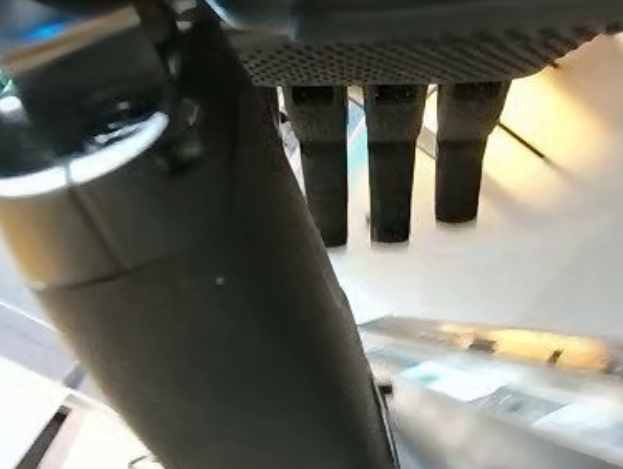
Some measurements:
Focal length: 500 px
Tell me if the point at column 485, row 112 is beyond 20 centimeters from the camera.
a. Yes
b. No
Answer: b. No
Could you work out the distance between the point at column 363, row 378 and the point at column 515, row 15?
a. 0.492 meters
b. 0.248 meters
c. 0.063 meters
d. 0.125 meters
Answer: c. 0.063 meters
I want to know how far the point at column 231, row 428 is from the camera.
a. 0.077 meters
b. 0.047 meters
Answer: a. 0.077 meters
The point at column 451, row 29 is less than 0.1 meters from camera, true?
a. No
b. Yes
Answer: b. Yes
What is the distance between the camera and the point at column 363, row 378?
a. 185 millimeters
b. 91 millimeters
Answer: b. 91 millimeters
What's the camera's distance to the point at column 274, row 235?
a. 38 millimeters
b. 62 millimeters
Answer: b. 62 millimeters
